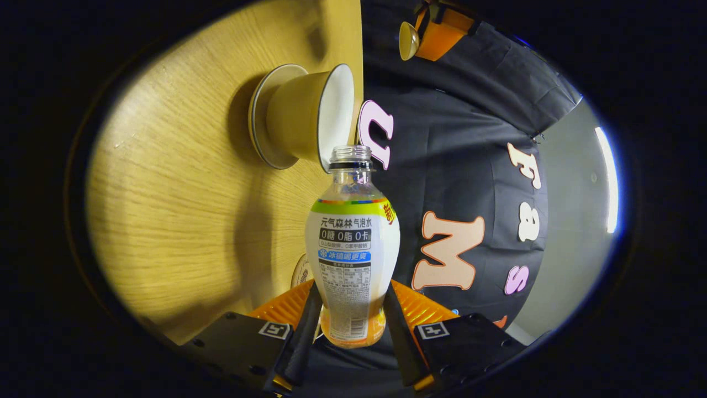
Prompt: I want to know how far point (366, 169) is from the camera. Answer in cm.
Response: 10.6cm

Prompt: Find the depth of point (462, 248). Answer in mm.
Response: 645mm

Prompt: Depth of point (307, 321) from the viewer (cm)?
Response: 7.5cm

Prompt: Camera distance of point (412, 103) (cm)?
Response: 77.9cm

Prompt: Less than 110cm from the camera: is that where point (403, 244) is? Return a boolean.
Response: True

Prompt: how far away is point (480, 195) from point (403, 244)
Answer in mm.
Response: 470mm

